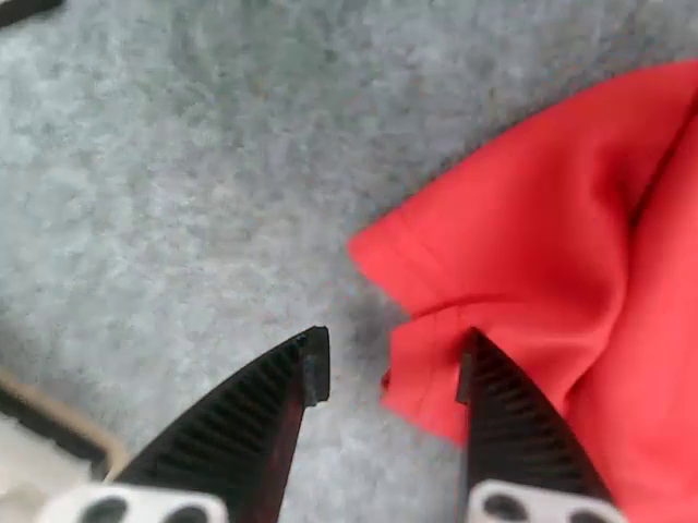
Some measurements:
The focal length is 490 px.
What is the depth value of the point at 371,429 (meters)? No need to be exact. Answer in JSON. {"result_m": 0.17}
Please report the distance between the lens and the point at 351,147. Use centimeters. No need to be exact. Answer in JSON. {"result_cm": 12}
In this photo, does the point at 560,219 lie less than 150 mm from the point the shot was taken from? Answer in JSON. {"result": true}
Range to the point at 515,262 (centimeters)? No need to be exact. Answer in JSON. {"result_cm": 13}
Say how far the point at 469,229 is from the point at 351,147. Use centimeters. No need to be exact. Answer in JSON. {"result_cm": 4}
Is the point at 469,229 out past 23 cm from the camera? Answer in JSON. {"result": false}
